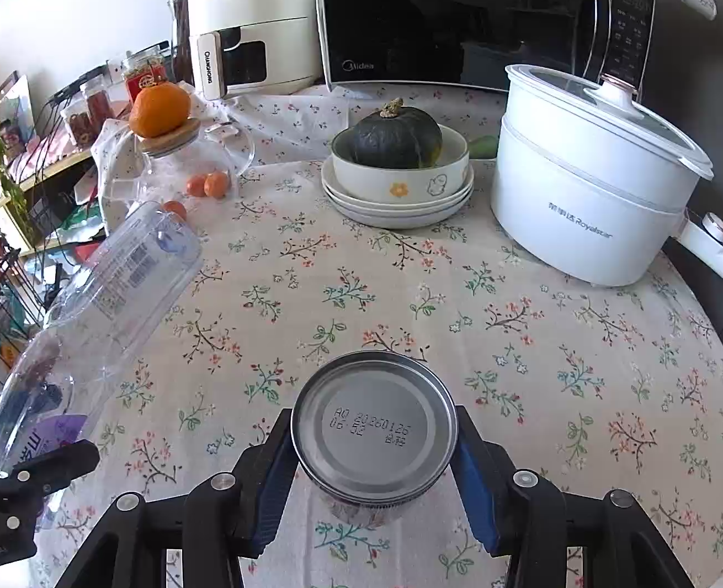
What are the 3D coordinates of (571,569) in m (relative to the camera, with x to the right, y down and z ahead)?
(0.138, 0.176, 0.134)

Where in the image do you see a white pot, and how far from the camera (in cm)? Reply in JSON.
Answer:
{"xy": [587, 188], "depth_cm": 22.9}

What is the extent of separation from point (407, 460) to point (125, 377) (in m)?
0.288

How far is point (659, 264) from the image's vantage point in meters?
0.323

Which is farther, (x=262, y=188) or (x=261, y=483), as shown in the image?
(x=262, y=188)

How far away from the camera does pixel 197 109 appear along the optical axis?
491mm

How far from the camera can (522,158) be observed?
0.276 meters

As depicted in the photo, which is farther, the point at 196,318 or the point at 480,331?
the point at 196,318

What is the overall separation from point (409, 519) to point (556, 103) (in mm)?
323

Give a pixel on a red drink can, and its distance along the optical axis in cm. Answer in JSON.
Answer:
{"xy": [372, 431], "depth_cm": 9.2}

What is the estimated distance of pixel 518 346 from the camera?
0.258 metres

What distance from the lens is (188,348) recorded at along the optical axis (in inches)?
10.74

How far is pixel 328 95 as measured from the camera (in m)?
0.443

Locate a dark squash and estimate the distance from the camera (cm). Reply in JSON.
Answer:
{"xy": [394, 138], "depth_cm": 31.1}

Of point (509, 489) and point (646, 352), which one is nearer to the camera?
point (509, 489)

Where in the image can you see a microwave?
(460, 11)

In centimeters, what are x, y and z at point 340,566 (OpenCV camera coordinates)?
(-1.5, 16.4, 15.7)

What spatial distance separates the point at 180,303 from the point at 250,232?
0.115 metres

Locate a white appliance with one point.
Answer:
(245, 33)

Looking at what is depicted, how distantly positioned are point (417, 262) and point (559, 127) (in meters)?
0.185

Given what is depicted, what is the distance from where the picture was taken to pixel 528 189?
283 millimetres

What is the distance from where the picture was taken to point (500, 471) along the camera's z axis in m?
0.076
